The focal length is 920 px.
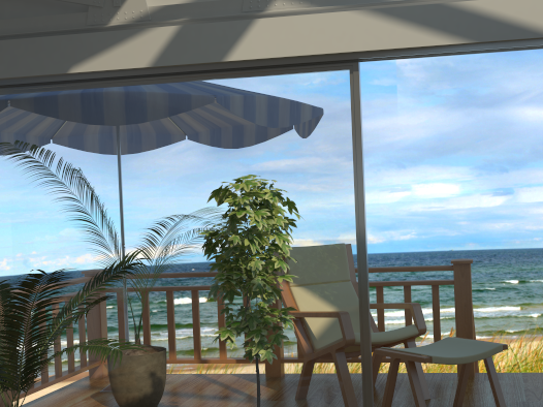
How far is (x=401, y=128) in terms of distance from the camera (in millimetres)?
10970

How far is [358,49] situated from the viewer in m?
4.49

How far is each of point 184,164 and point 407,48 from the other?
1308mm

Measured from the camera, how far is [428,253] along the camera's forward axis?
10946 millimetres

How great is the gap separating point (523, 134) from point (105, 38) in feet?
23.2

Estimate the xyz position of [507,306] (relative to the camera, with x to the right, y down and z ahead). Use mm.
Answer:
(2814, 1225, 10799)

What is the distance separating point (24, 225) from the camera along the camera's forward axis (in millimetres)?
5063

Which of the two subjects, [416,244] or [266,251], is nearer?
[266,251]

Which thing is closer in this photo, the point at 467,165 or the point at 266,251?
the point at 266,251

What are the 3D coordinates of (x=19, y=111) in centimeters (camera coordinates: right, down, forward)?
(-138, -50, 507)

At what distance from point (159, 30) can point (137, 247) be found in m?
1.14

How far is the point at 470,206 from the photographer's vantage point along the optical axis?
10868mm

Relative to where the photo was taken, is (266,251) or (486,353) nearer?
(266,251)

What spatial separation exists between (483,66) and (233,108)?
6744mm

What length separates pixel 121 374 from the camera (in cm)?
494

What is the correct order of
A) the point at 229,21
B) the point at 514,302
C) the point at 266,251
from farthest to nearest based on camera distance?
1. the point at 514,302
2. the point at 229,21
3. the point at 266,251

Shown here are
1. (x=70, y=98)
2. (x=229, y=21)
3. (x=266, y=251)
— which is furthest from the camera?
(x=70, y=98)

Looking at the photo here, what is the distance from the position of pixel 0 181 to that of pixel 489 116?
7.10 meters

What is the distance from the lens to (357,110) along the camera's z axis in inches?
181

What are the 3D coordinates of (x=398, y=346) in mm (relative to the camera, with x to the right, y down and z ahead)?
(1540, 1726, 10970)

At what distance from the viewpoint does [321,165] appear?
4669 mm

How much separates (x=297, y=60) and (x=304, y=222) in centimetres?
82

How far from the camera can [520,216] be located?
1076 cm
